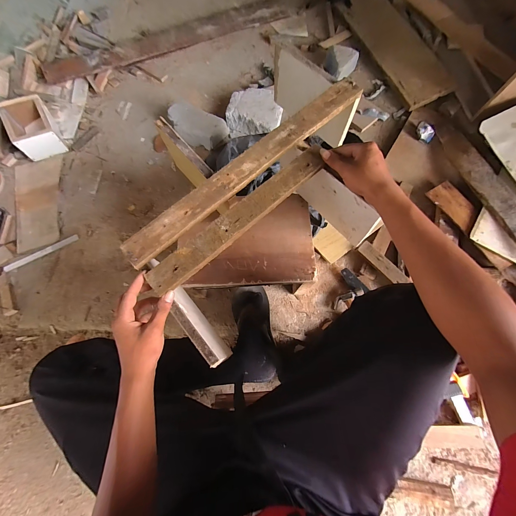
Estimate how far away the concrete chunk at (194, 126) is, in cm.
89.7
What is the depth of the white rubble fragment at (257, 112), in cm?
92.6
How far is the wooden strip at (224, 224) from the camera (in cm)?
41.8
